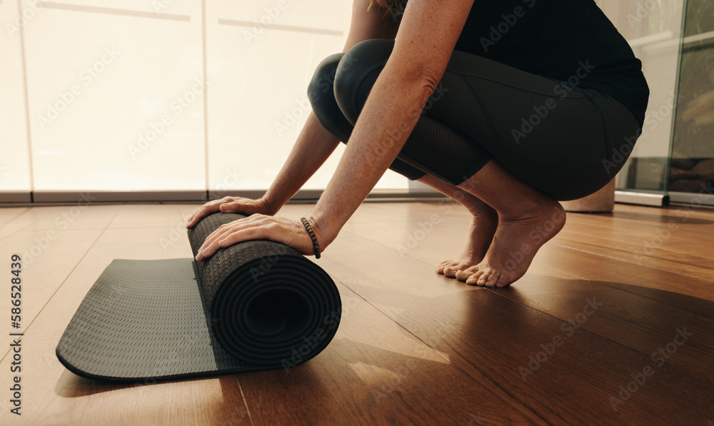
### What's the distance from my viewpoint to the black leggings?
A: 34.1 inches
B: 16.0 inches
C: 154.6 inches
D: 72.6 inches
A

